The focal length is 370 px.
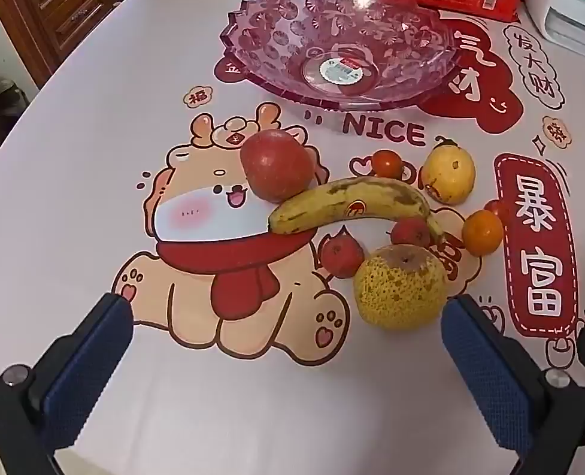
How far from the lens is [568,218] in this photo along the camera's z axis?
0.330 metres

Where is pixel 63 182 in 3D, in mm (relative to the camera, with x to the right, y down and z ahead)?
(-263, -56, 360)

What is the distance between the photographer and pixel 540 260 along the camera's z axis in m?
0.311

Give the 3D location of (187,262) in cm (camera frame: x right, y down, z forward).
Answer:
(-9.3, 2.3, 31.9)

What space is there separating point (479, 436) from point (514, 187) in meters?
0.256

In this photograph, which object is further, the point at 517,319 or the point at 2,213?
the point at 2,213

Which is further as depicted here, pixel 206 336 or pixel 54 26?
pixel 54 26

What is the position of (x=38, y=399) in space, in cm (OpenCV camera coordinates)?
(-5.5, 3.8, 6.2)

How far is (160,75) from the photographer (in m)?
0.433

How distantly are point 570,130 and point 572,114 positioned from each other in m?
0.040

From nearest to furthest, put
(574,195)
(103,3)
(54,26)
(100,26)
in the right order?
(574,195) → (100,26) → (54,26) → (103,3)

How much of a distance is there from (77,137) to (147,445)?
0.359m

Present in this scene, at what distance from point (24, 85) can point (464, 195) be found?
157.5 centimetres

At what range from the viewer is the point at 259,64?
1.253 feet

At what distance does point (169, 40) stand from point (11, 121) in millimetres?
1174

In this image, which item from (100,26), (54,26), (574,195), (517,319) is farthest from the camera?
(54,26)

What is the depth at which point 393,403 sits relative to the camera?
26.5 centimetres

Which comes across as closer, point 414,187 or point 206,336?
point 206,336

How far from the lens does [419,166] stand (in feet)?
1.186

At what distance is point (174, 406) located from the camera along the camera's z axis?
26.6 cm

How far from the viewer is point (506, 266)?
310mm

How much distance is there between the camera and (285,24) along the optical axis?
0.429 meters

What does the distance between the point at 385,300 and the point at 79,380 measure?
0.687 feet
